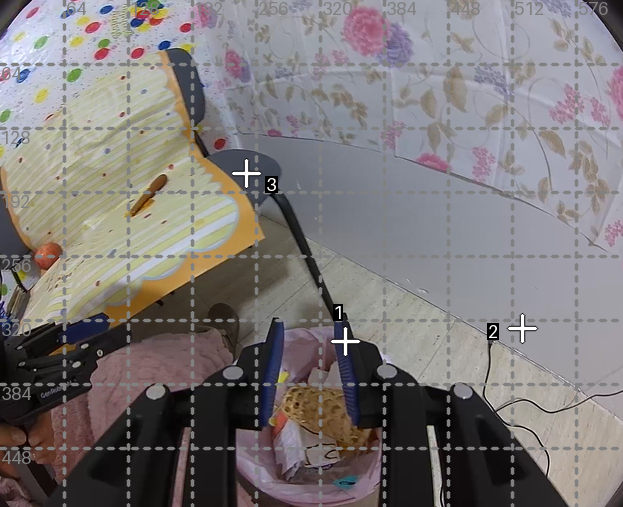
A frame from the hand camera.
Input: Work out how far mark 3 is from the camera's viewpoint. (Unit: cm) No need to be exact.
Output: 39 cm.
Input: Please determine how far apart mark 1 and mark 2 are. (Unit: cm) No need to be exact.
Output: 64 cm.
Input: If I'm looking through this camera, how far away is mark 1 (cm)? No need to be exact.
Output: 10 cm.
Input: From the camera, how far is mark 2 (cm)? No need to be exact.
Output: 45 cm.
